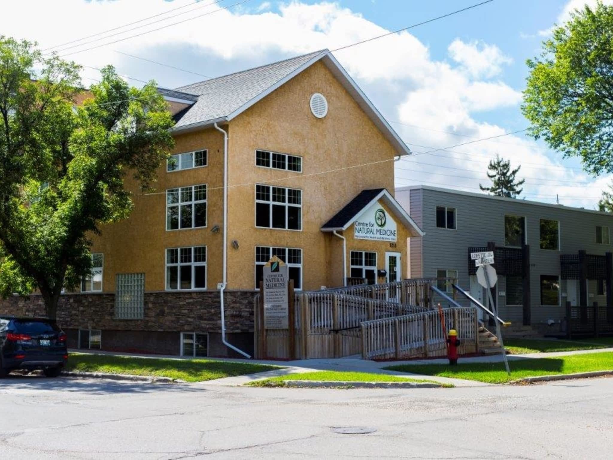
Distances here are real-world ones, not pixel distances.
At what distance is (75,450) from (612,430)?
277 inches

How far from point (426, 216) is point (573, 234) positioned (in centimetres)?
1262

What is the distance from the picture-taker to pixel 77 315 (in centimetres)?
3266

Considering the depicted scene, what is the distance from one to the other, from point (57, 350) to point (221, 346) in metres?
6.70

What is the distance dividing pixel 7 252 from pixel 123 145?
534 cm

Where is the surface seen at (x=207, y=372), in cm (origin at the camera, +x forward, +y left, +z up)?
(2022, 250, -358)

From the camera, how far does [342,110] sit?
3150 centimetres

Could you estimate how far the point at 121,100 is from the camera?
27297mm

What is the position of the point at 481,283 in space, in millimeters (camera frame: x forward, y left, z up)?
(19312, -4207, -1280)

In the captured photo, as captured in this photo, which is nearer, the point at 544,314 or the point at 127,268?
the point at 127,268

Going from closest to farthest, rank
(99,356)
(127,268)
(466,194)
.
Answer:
1. (99,356)
2. (127,268)
3. (466,194)

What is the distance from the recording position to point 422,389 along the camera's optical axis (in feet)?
57.0

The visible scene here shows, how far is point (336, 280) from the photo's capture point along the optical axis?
2972 cm

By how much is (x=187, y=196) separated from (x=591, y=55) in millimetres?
21142

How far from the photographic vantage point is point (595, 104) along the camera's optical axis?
38.8 meters

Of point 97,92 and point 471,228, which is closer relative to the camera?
point 97,92

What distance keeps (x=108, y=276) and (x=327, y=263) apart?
28.5ft

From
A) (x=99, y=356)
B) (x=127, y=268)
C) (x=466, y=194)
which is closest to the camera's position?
(x=99, y=356)

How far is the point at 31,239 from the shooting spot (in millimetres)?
26562

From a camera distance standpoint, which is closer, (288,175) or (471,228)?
(288,175)

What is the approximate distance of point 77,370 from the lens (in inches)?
873

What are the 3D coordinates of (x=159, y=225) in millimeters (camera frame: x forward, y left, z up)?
(29359, 5387, 159)

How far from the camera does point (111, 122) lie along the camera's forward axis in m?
27.4
